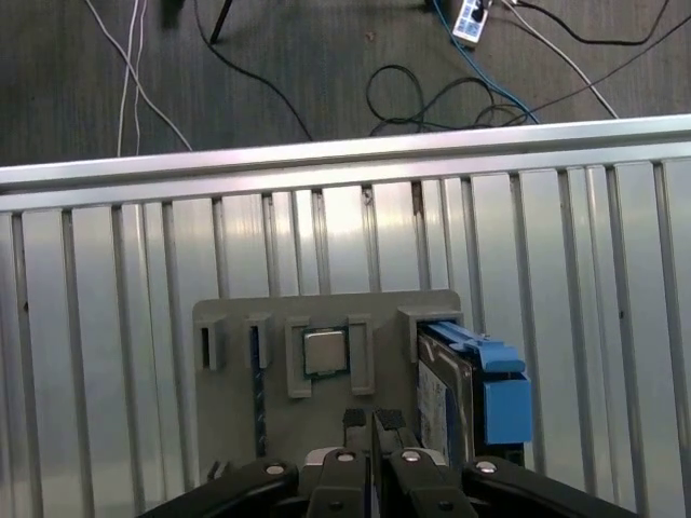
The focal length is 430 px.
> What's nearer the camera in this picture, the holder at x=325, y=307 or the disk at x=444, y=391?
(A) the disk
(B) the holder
A
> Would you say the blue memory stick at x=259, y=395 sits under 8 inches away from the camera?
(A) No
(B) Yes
A
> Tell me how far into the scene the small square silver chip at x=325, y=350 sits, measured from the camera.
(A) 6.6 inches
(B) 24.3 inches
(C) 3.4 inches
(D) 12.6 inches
D
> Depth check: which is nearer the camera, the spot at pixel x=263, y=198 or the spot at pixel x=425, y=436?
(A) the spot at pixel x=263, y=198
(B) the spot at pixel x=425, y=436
B
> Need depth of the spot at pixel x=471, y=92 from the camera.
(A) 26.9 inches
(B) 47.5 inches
B
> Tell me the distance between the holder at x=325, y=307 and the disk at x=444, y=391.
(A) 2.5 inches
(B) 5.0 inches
B
